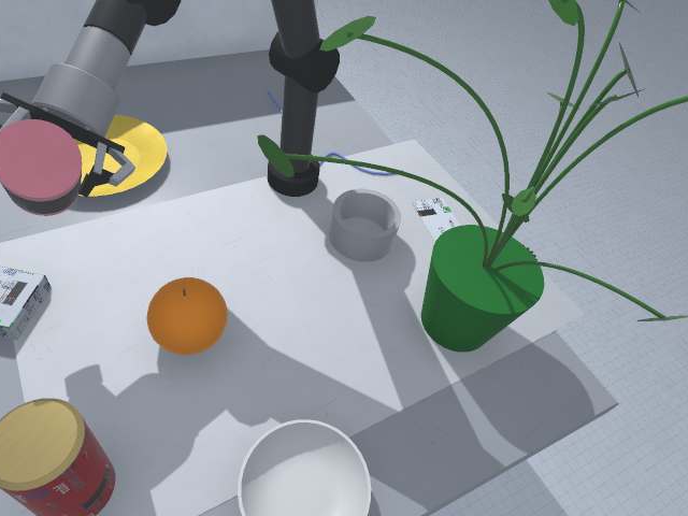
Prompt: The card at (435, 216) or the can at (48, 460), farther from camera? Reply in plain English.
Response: Of the two, the card at (435, 216) and the can at (48, 460), the farther is the card.

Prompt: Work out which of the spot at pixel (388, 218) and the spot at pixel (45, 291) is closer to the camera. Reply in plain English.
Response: Looking at the spot at pixel (388, 218) and the spot at pixel (45, 291), what sits nearer the lens is the spot at pixel (45, 291).

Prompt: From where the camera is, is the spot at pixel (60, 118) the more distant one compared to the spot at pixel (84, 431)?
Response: Yes

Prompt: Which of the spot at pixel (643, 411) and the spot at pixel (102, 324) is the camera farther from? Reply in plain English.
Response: Of the spot at pixel (643, 411) and the spot at pixel (102, 324), the one farther from the camera is the spot at pixel (643, 411).

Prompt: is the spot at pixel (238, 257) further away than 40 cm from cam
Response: Yes

